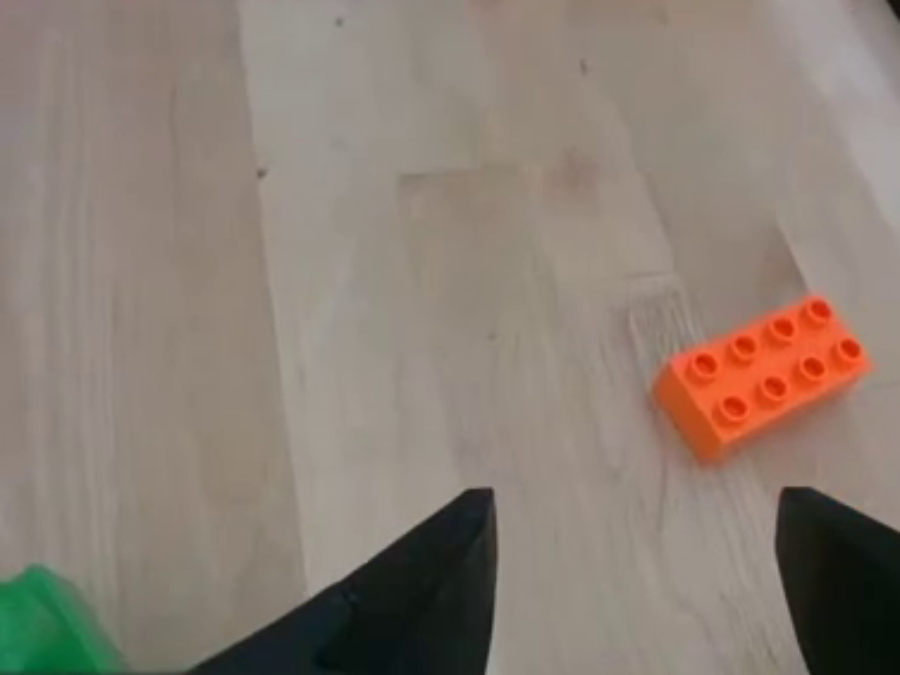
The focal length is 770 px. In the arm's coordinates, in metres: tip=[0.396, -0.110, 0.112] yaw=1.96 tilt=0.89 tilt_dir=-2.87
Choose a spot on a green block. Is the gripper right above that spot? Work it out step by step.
Green block: at (10, 628)
Where the gripper would land: (540, 661)
Gap right in the picture ≈ -0.118 m
Gap up in the picture ≈ -0.003 m
Picture right, in the arm's axes = (cos(yaw), sin(yaw)) = (cos(1.96), sin(1.96)) = (-0.379, 0.925)
Picture up, in the arm's axes = (-sin(yaw), cos(yaw)) = (-0.925, -0.379)
Move = gap right * picture right + gap up * picture up = -0.118 * (-0.379, 0.925) + (-0.003) * (-0.925, -0.379) = (0.047, -0.108) m
New position = tip + move = (0.396, -0.110) + (0.047, -0.108) = (0.443, -0.218) m
Distance to move = sqrt(0.047^2 + (-0.108)^2) = 0.118 m
Lined up (within 0.02 m)? 0.118 >= 0.02, so no
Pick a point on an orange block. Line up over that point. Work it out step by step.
Orange block: at (736, 382)
Where the gripper would land: (540, 661)
Gap right in the picture ≈ 0.056 m
Gap up in the picture ≈ 0.080 m
Picture right, in the arm's axes = (cos(yaw), sin(yaw)) = (cos(1.96), sin(1.96)) = (-0.379, 0.925)
Picture up, in the arm's axes = (-sin(yaw), cos(yaw)) = (-0.925, -0.379)
Move = gap right * picture right + gap up * picture up = 0.056 * (-0.379, 0.925) + 0.080 * (-0.925, -0.379) = (-0.095, 0.021) m
New position = tip + move = (0.396, -0.110) + (-0.095, 0.021) = (0.301, -0.089) m
Distance to move = sqrt((-0.095)^2 + 0.021^2) = 0.097 m
Lined up to begin with (within 0.02 m)? 0.097 >= 0.02, so no
